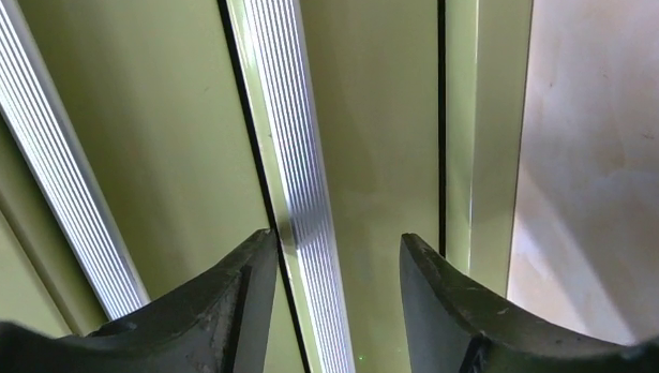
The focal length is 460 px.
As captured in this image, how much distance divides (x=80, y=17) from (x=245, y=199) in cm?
6.7

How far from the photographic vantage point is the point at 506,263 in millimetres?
168

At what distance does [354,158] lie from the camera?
0.488 ft

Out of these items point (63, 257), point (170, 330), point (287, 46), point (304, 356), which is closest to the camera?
point (170, 330)

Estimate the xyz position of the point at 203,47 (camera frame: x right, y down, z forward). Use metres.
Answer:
(-0.034, -0.037, 0.123)

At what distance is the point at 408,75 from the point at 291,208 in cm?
5.3

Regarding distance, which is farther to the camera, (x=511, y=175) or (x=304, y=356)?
(x=304, y=356)

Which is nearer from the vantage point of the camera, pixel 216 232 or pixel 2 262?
pixel 2 262

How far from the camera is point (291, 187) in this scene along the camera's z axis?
135 millimetres

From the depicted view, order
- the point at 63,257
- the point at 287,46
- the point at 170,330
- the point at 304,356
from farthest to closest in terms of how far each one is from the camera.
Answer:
the point at 304,356
the point at 63,257
the point at 287,46
the point at 170,330

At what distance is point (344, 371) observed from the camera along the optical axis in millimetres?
182

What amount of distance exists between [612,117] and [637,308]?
4.5 cm

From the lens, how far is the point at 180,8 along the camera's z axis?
0.384ft

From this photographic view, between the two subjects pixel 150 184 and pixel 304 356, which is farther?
pixel 304 356

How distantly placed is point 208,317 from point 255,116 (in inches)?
2.56

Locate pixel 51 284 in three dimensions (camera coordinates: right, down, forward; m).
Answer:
(-0.081, 0.028, 0.134)

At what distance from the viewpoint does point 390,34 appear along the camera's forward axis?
0.131m

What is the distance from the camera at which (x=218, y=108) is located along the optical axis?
0.432 feet

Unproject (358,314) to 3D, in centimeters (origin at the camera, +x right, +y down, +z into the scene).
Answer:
(1.1, 5.1, 18.4)

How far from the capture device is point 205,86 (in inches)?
5.03

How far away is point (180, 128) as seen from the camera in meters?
0.133

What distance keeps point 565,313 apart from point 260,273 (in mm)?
92

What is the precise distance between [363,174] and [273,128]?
0.040 m
